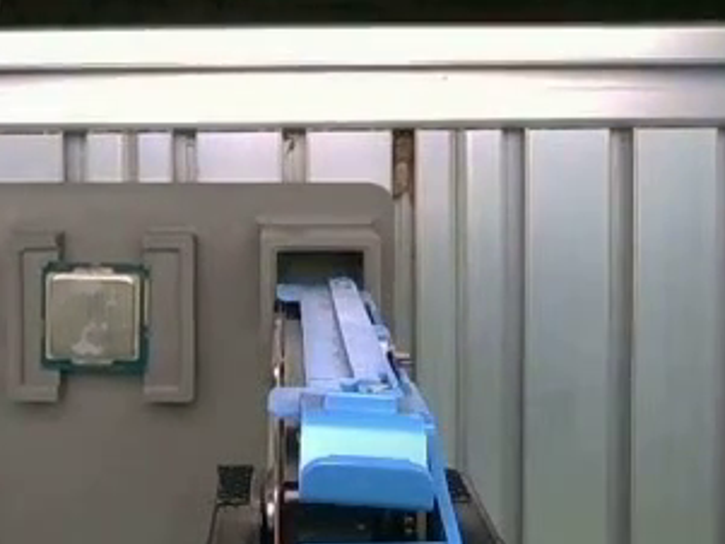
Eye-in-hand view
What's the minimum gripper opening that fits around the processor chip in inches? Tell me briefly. Around 1.3 inches across.
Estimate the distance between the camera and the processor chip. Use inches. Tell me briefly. Estimated at 12.9 inches.
